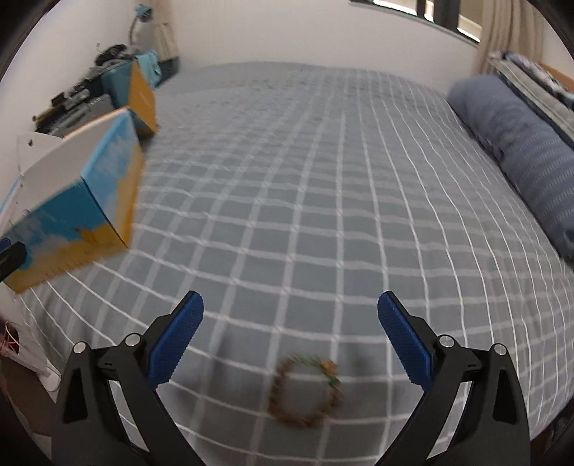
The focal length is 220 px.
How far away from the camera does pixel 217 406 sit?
125 mm

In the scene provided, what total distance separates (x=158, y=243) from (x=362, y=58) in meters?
1.152

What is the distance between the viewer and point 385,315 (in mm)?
101

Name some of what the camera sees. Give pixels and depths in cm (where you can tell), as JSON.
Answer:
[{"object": "blue bolster pillow", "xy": [520, 143]}, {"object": "brown beaded bracelet", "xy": [305, 392]}, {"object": "grey checked bedsheet", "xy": [305, 186], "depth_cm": 29.6}]

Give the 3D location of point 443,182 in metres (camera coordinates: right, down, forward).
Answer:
(0.282, -0.096, 0.338)

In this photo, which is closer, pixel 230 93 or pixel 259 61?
pixel 230 93

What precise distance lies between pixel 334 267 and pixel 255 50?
47.28 inches

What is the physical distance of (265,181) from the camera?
300 mm

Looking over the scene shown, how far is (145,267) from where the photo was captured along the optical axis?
0.674 feet

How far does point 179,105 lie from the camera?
0.622m

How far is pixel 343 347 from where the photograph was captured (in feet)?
0.537

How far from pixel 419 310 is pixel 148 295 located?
0.901ft

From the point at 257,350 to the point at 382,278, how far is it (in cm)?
13.8

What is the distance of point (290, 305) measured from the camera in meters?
0.186

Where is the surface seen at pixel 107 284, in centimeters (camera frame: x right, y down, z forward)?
(-21.8, 6.0, 18.5)

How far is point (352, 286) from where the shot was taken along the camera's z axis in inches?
7.91

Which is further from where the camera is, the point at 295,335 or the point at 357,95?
the point at 357,95

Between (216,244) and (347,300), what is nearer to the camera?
(347,300)
